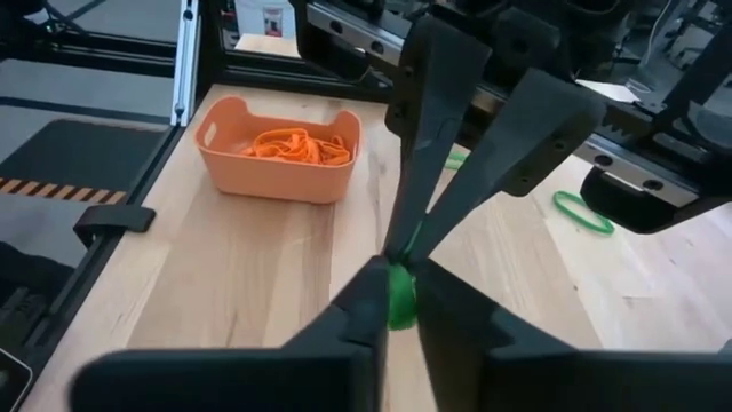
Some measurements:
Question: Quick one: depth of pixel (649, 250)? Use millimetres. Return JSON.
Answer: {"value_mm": 405}

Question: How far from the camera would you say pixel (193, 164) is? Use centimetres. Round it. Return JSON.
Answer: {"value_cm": 40}

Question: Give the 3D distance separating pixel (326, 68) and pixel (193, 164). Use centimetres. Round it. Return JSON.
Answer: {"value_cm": 27}

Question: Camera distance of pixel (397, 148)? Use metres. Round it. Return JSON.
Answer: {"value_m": 0.48}

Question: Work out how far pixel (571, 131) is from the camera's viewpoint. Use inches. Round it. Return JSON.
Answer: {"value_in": 5}

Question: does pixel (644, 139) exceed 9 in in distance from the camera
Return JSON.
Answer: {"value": false}

